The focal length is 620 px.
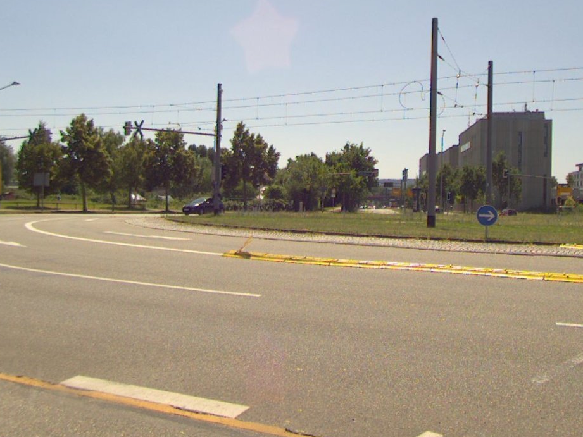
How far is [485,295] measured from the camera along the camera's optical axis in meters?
8.52

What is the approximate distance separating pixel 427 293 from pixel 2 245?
1048cm

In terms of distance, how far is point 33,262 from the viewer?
38.3ft

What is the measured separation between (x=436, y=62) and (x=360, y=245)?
14022 millimetres

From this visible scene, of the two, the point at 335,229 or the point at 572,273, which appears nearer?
the point at 572,273

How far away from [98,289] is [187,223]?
1436cm

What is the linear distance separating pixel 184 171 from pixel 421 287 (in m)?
60.9

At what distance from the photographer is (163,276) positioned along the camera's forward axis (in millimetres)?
9846

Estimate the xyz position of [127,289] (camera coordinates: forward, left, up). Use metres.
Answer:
(8.95, 2.34, -0.97)

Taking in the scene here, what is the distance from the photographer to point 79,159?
196 feet

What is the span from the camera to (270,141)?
7431 cm

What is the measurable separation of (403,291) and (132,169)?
69.0m

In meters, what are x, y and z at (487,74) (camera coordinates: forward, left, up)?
(34.10, -10.81, 7.64)

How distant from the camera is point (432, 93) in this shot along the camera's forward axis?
26.7 metres

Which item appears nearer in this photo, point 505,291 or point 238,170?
point 505,291

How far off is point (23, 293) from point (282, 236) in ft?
33.8

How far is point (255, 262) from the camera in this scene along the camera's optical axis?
11934mm

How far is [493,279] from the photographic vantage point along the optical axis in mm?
10293

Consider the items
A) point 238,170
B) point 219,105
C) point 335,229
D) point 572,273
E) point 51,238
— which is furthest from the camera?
point 238,170

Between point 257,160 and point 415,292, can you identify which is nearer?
point 415,292

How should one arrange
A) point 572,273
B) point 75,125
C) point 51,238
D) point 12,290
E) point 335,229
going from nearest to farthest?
1. point 12,290
2. point 572,273
3. point 51,238
4. point 335,229
5. point 75,125

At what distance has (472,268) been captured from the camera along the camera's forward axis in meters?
11.5

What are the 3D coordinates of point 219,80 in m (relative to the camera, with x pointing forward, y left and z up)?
(42.32, 4.91, 9.15)
